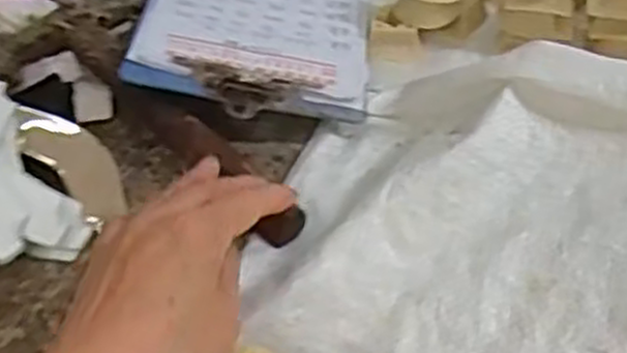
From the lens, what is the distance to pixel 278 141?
512mm

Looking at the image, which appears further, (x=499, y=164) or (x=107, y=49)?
(x=107, y=49)

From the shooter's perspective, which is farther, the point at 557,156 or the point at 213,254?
the point at 557,156

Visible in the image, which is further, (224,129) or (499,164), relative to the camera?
(224,129)

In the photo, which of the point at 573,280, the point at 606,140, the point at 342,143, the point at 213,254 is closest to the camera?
the point at 213,254

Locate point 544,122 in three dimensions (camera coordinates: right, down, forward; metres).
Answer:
(0.125, -0.030, 0.451)

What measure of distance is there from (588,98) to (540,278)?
3.99 inches

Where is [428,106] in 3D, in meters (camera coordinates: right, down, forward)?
(0.068, -0.042, 0.486)

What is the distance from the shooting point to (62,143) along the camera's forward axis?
0.496 m

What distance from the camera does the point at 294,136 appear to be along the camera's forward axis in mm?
516

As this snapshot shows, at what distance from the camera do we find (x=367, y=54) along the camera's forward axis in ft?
1.792

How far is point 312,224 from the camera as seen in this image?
1.489 feet

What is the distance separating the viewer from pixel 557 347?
1.270 feet

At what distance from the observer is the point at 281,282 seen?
408 mm

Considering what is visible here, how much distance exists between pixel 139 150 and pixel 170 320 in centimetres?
21.5

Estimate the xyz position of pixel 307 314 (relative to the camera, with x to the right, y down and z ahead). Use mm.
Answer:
(-3, 65, 401)

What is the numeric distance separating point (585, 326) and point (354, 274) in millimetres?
108

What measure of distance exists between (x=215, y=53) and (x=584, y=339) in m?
0.269

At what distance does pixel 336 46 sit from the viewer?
54.6cm

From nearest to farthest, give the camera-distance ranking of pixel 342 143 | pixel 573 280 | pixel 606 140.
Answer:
pixel 573 280
pixel 606 140
pixel 342 143

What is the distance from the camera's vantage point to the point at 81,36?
531 millimetres

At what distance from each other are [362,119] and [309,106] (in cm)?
3.3

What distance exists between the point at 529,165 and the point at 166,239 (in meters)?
0.207
